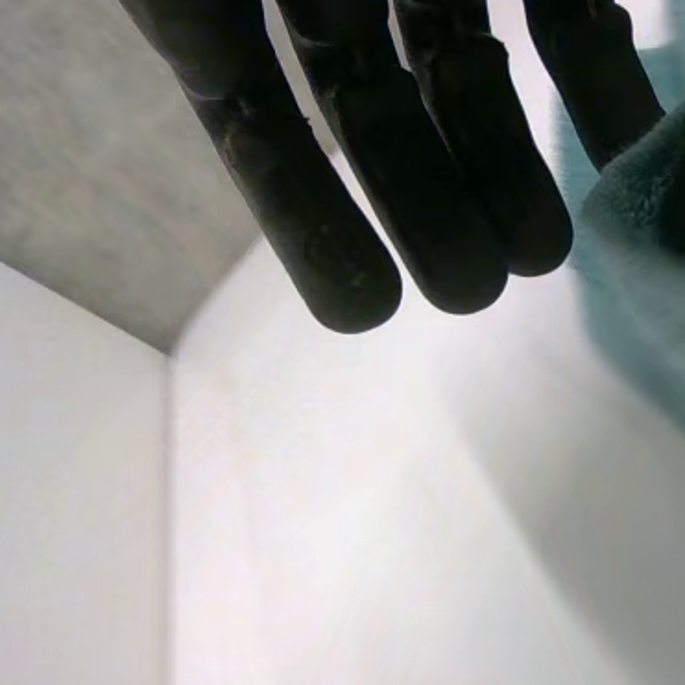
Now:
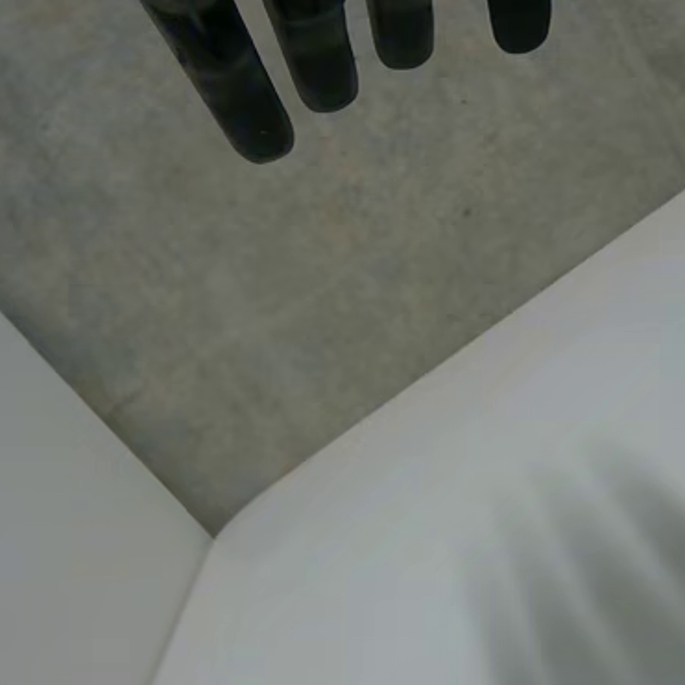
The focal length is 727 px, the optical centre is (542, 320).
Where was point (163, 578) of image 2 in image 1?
[138, 399]
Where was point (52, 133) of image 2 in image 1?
out of view
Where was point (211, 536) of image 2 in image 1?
[166, 355]
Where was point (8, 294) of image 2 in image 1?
out of view
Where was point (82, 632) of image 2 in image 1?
[81, 457]
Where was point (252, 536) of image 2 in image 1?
[214, 340]
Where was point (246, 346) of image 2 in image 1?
[136, 149]
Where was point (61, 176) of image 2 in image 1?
out of view
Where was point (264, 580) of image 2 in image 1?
[249, 370]
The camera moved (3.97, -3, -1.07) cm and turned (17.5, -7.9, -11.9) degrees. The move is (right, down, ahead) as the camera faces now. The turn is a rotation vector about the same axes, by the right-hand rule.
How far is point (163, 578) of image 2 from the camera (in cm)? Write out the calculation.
Same point in image 1: (138, 399)
Lens distortion: small
With the camera's turn undone = (138, 399) rotated by (-17.5, 7.9, 11.9) degrees = (210, 546)
Parallax in x = 210 - 163 = 47 px
Pixels from centre = 210 - 542 = -332 px
Depth = (focal length * move right - pixels from centre * move ahead) / parallax = (727 * 3.97 - (-332) * (-1.07)) / 47 = (2886.19 - 355.24) / 47 = 2530.95 / 47 = 53.8 cm
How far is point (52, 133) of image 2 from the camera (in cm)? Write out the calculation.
Same point in image 1: out of view, so can't triangulate
Estimated depth ~ 57.3 cm
